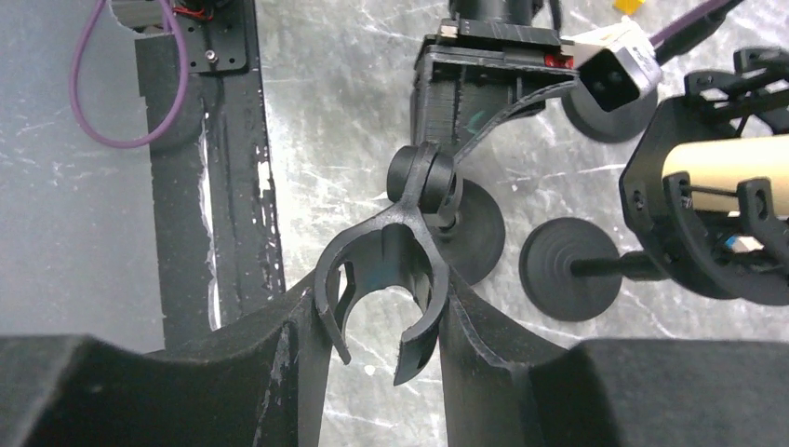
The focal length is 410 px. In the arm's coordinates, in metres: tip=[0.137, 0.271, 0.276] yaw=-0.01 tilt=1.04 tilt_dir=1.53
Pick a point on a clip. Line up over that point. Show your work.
Clip: at (391, 229)
Spot straight below the gripper: (386, 272)
Error right in the picture ~ 0.001 m
Error up in the picture ~ 0.011 m
Picture right, in the arm's axes = (cos(yaw), sin(yaw)) = (cos(-0.01), sin(-0.01)) = (1.000, -0.010)
Picture up, in the arm's axes = (-sin(yaw), cos(yaw)) = (0.010, 1.000)
Move = error right * picture right + error up * picture up = 0.001 * (1.000, -0.010) + 0.011 * (0.010, 1.000) = (0.001, 0.011) m
Goal = tip + move = (0.137, 0.271) + (0.001, 0.011) = (0.138, 0.282) m
Distance to move = sqrt(0.001**2 + 0.011**2) = 0.011 m
Lined up already (within 0.02 m)? 0.011 < 0.02, so yes
